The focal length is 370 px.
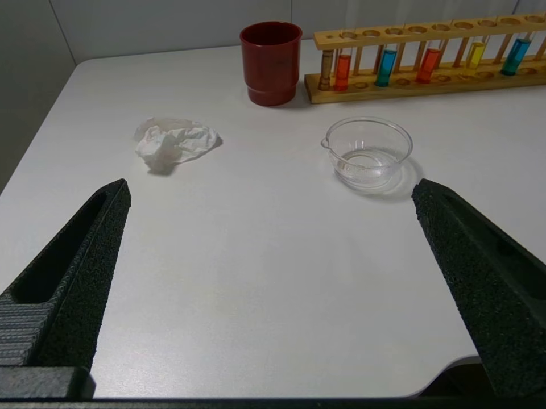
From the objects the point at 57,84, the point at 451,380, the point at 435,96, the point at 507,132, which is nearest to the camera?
the point at 451,380

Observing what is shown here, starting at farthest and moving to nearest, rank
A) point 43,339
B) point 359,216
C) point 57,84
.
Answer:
point 57,84
point 359,216
point 43,339

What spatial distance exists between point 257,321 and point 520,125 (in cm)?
40.7

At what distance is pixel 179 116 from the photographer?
0.511 meters

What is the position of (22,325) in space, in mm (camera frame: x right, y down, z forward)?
(-48, 23, 66)

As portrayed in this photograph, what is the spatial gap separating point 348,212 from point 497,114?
268 millimetres

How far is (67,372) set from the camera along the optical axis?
0.059 m

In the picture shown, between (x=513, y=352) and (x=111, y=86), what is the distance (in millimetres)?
631

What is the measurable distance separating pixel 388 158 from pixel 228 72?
30.9 cm

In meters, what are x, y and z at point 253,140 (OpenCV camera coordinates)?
(-0.026, -0.081, 0.466)

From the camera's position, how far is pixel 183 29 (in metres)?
0.640

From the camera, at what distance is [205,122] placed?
0.497 metres

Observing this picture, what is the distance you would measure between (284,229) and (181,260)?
104mm

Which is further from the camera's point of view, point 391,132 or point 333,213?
point 391,132

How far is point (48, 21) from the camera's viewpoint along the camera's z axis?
23.87 inches

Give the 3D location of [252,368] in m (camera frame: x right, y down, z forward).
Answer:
(-0.016, 0.122, 0.271)

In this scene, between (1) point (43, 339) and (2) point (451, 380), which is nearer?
(1) point (43, 339)

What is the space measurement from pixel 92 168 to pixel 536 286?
453 mm

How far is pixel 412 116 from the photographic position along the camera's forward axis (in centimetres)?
49.2

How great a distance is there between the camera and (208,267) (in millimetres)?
333

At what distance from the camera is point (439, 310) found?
0.991ft

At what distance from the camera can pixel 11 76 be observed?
0.671 metres

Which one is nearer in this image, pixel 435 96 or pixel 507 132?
pixel 507 132
